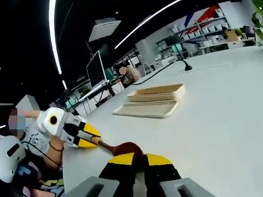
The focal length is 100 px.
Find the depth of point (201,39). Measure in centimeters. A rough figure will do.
The depth is 326 centimeters.
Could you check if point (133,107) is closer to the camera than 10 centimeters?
no
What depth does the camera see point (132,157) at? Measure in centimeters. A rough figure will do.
Looks like 9 centimeters.
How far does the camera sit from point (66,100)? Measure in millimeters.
About 3722 millimeters from the camera.
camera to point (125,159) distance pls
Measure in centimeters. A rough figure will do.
It's 9 centimeters away.
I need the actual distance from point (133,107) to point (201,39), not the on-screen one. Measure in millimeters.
Around 4909 millimeters.
